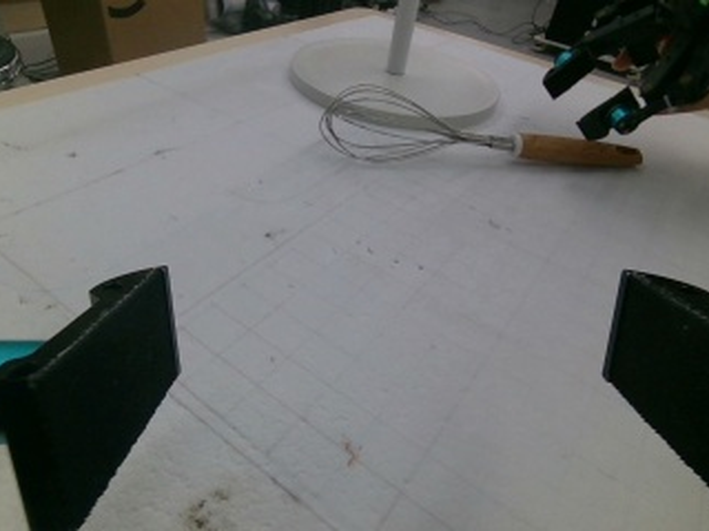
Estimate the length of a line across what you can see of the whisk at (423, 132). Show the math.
True span ~ 22.0 cm
Edges: (324, 113), (584, 165)
Span in the image = sqrt((584 - 324)**2 + (165 - 113)**2) = 265 px
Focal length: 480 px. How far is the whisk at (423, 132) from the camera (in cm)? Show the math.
Depth = focal length * true span / span in the image = 480 * 22.0 / 265 = 39.8 cm
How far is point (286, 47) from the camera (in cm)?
53.8
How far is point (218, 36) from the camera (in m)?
2.26
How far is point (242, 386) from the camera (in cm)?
20.0
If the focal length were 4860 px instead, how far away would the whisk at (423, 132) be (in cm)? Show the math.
Depth = focal length * true span / span in the image = 4860 * 22.0 / 265 = 403.5 cm
